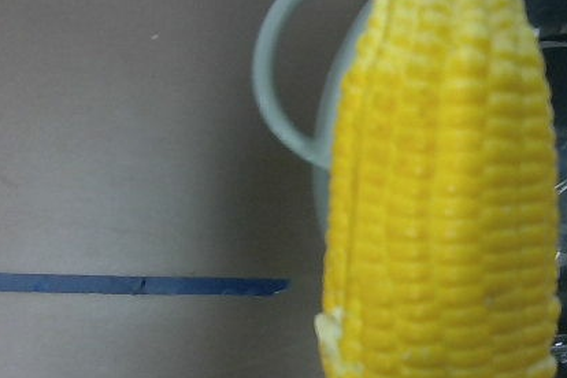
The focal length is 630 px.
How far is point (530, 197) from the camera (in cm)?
11.9
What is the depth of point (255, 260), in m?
0.35
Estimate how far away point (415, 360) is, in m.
0.12
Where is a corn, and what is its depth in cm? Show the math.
Location: (437, 322)
Edges: (330, 216), (556, 216)
Apparent size = 556 − 330 = 226 px
Actual size ≈ 4.4 cm
Depth = focal length × actual size ÷ apparent size = 630 × 4.4 ÷ 226 = 12.3 cm
